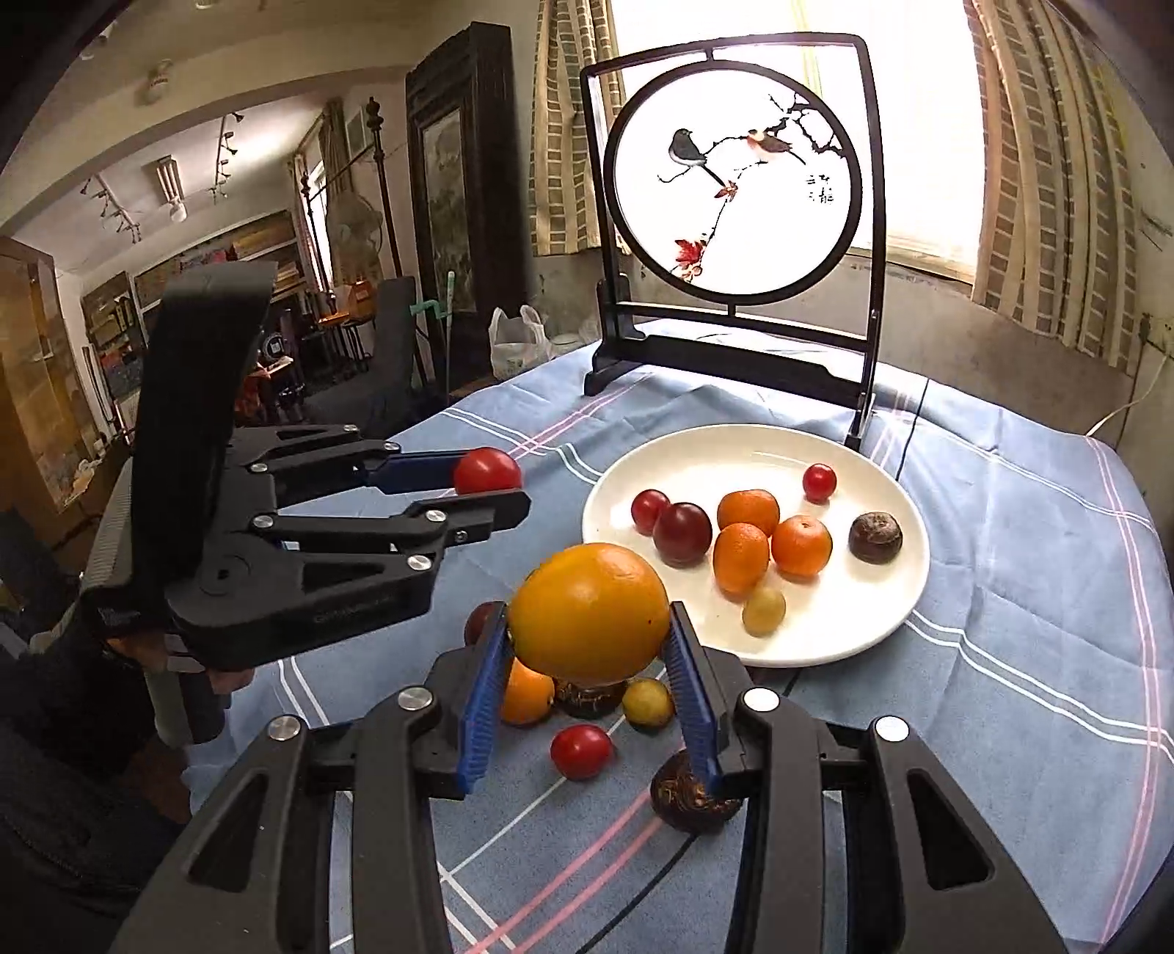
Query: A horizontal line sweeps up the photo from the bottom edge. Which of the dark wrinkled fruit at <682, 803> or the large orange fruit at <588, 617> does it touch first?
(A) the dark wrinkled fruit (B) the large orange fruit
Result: (A) the dark wrinkled fruit
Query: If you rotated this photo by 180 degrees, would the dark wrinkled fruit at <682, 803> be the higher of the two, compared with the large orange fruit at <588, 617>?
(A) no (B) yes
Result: (B) yes
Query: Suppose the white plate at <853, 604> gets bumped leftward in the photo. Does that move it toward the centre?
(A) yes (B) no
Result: (A) yes
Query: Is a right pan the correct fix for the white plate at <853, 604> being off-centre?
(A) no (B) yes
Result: (B) yes
